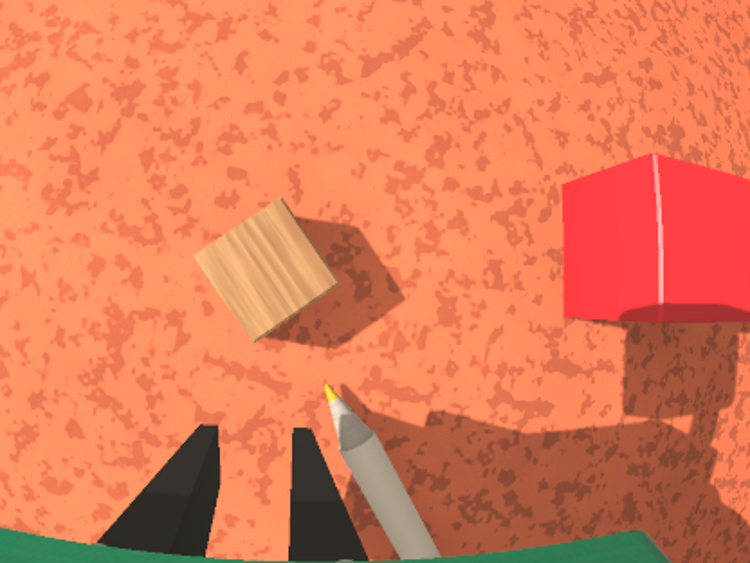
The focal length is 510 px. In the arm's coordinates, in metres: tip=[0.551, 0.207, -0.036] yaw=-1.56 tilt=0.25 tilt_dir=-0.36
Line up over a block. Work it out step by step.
Block: at (267, 269)
Going straight down, the gripper lands at: (254, 409)
Offset right in the picture ≈ 0.004 m
Offset up in the picture ≈ 0.048 m
Picture right, in the arm's axes = (cos(yaw), sin(yaw)) = (cos(-1.56), sin(-1.56)) = (0.011, -1.000)
Picture up, in the arm's axes = (-sin(yaw), cos(yaw)) = (1.000, 0.011)
Move = offset right · picture right + offset up · picture up = 0.004 · (0.011, -1.000) + 0.048 · (1.000, 0.011) = (0.048, -0.003) m
Goal = tip + move = (0.551, 0.207) + (0.048, -0.003) = (0.599, 0.204) m
Distance to move = √(0.048² + (-0.003)²) = 0.048 m
Lined up before moving (within 0.02 m)? 0.048 ≥ 0.02, so no
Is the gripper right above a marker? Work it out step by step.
Marker: at (379, 482)
Going straight down, the gripper lands at: (254, 409)
Offset right in the picture ≈ 0.044 m
Offset up in the picture ≈ -0.024 m
Picture right, in the arm's axes = (cos(yaw), sin(yaw)) = (cos(-1.56), sin(-1.56)) = (0.011, -1.000)
Picture up, in the arm's axes = (-sin(yaw), cos(yaw)) = (1.000, 0.011)
Move = offset right · picture right + offset up · picture up = 0.044 · (0.011, -1.000) + (-0.024) · (1.000, 0.011) = (-0.024, -0.044) m
Goal = tip + move = (0.551, 0.207) + (-0.024, -0.044) = (0.527, 0.163) m
Distance to move = √((-0.024)² + (-0.044)²) = 0.050 m
Lined up (within 0.02 m)? 0.050 ≥ 0.02, so no
